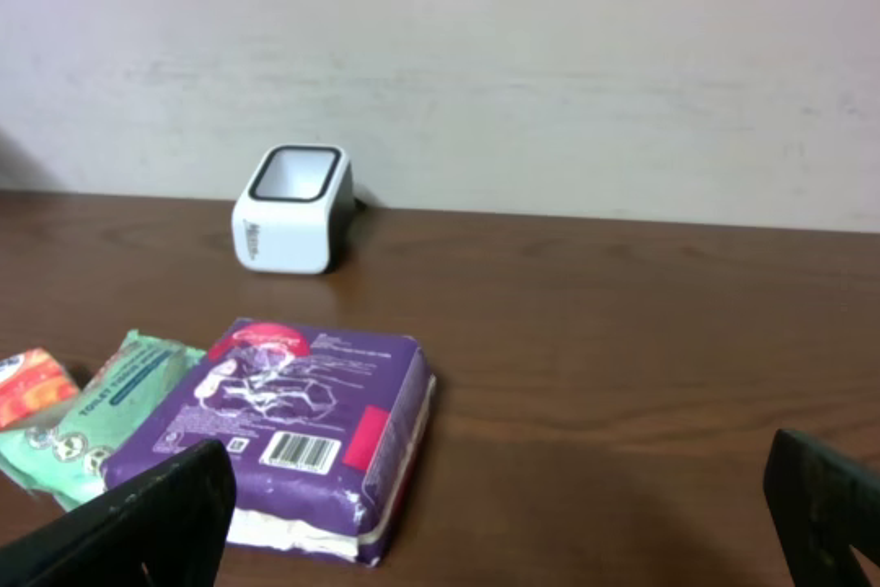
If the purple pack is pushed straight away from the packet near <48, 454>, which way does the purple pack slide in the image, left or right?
right

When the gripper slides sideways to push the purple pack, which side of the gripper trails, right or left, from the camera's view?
right

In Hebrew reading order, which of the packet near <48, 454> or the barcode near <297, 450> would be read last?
the packet

